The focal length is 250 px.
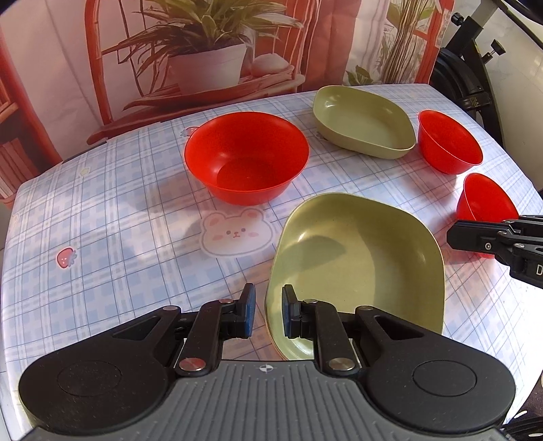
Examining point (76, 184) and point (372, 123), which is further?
point (372, 123)

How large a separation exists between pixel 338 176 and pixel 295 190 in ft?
0.193

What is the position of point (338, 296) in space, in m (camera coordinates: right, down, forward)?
(0.056, 0.053, 0.188)

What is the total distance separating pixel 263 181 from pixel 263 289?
0.380ft

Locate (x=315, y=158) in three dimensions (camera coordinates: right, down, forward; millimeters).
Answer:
(60, -86, 297)

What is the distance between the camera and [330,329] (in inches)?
3.14

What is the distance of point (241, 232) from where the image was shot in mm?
240

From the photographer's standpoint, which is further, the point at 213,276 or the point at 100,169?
the point at 100,169

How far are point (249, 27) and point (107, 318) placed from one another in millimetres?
473

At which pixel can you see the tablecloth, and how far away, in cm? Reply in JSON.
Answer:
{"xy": [118, 220], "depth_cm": 24.0}

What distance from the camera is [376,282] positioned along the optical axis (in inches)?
7.68

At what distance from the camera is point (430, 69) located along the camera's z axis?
57.6 centimetres

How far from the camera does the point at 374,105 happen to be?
344 millimetres

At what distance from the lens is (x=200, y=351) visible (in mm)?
65

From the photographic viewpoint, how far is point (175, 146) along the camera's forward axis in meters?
0.301

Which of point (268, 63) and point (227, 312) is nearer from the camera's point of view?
point (227, 312)

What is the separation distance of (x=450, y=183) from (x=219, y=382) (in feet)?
1.252

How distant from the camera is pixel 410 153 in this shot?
31.5cm
